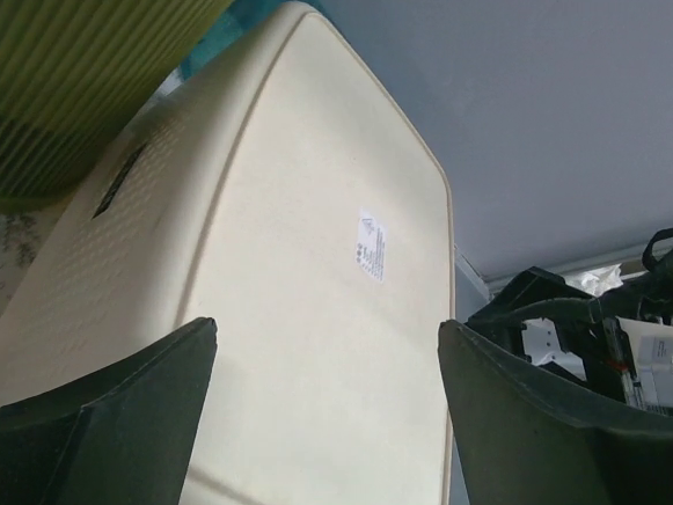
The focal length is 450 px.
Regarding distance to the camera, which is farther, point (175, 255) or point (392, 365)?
point (392, 365)

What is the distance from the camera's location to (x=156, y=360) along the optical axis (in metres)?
0.101

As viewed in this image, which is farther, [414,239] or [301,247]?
[414,239]

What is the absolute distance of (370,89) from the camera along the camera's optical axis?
367 mm

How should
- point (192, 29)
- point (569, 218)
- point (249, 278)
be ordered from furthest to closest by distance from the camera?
point (569, 218) > point (192, 29) > point (249, 278)

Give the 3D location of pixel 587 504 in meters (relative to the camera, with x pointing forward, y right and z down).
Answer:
(0.063, 0.036, 0.036)

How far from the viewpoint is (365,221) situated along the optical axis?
30.3cm

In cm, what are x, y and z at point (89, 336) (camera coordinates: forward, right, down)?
(18.6, -10.4, 3.5)

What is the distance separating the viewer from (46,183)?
300mm

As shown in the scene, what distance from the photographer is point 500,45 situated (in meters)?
0.612

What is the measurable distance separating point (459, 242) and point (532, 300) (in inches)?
19.54

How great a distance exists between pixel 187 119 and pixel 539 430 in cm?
23.8

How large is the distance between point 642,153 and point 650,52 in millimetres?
176

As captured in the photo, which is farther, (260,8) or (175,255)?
(260,8)

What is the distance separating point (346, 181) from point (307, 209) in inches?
2.12

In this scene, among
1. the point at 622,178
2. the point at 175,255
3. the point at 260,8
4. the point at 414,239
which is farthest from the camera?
the point at 622,178

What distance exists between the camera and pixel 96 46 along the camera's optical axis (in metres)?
0.203

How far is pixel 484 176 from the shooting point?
79.5 centimetres

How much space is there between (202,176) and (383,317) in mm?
144

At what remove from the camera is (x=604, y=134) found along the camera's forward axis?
0.698m

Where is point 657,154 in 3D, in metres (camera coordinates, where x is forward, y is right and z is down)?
(0.713, 0.509, -0.155)

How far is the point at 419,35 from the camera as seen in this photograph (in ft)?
2.010

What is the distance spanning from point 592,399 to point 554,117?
70.6 cm
